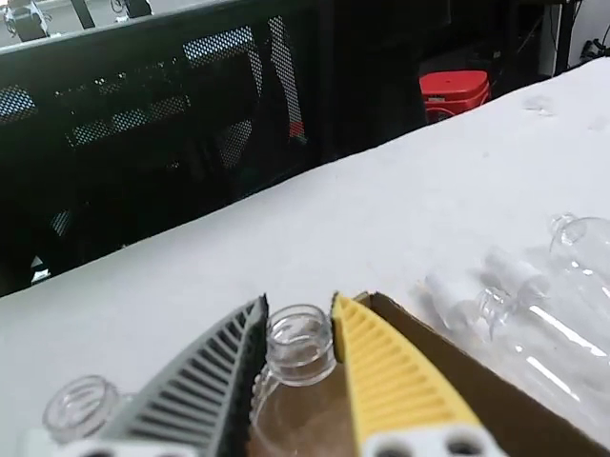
- Quick one: depth of the surface at (566,233)?
1) 34.5 cm
2) 17.5 cm
- 1
- depth check: the bottle near (300,347) vs the surface at (218,75), which is farther
1) the bottle near (300,347)
2) the surface at (218,75)
- 2
- What depth would a depth sensor at the camera report for the surface at (70,72)?
1) 12.2 cm
2) 44.6 cm
3) 23.3 cm
4) 85.6 cm
- 2
- What depth does the camera see the surface at (84,328) at?
1) 40.7 cm
2) 87.4 cm
- 1
- From where this photo was taken, how far away is the surface at (279,245)?
1) 44.0 cm
2) 77.3 cm
- 1
- From the viewpoint of this shot, is the surface at (197,129) under 26 cm away?
1) Yes
2) No
- 2
- Tell me the distance from the camera to the surface at (604,104).
1) 210.2 cm
2) 53.5 cm
3) 106.1 cm
- 2
- distance from the surface at (70,72) to the bottle near (300,347)?
1) 28.1 cm
2) 44.6 cm
- 2
